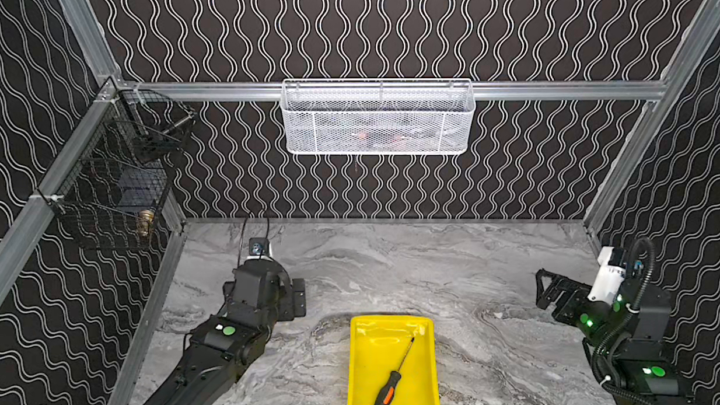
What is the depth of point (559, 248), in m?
1.17
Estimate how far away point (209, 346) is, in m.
0.56
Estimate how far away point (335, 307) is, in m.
1.05
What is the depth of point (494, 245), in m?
1.17
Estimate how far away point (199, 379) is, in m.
0.52
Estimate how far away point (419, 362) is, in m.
0.98
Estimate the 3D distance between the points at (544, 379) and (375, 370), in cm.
36.7
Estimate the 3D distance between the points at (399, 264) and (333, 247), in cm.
18.4
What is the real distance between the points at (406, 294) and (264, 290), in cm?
51.9
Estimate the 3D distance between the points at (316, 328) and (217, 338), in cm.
45.8
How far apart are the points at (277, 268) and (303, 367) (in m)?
0.38
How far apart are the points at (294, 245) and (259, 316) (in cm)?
58.5
